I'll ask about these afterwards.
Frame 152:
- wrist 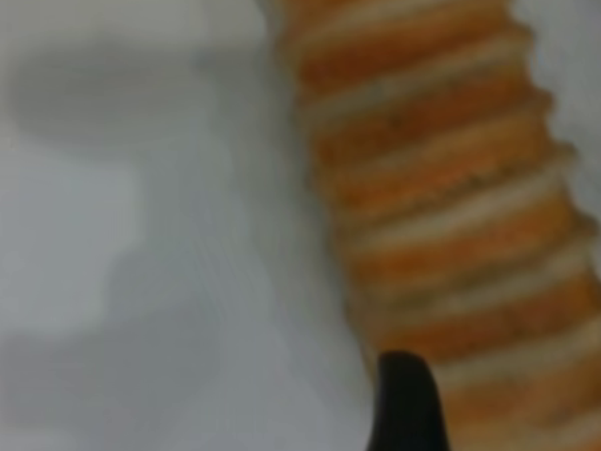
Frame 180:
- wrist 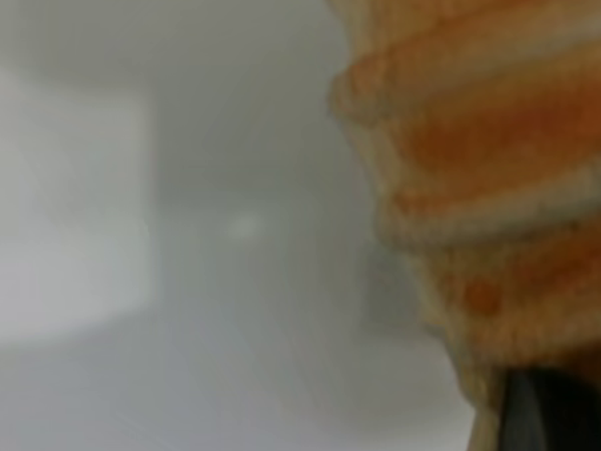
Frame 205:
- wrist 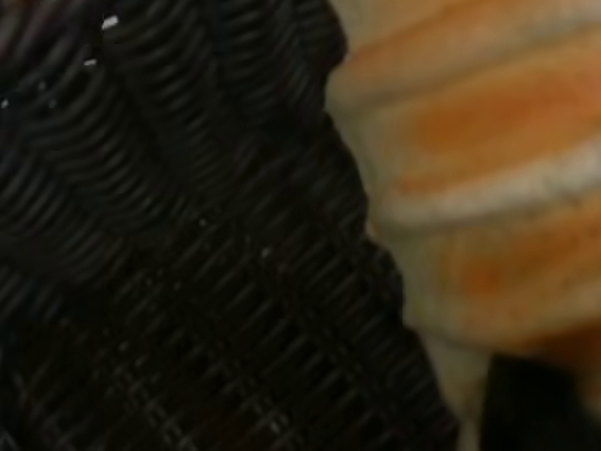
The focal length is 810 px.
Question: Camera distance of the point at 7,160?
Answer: 22.2 cm

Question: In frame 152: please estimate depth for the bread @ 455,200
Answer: 18.8 cm

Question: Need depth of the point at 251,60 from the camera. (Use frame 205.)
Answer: 24.2 cm

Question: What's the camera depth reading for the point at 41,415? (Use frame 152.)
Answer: 21.7 cm

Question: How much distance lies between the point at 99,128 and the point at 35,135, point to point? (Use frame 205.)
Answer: 1.7 cm

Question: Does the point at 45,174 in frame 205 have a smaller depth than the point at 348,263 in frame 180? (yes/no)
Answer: no

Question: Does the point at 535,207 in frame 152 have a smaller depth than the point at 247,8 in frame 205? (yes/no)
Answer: yes

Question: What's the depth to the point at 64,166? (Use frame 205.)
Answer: 22.9 cm

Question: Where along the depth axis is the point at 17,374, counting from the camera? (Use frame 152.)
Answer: 21.5 cm

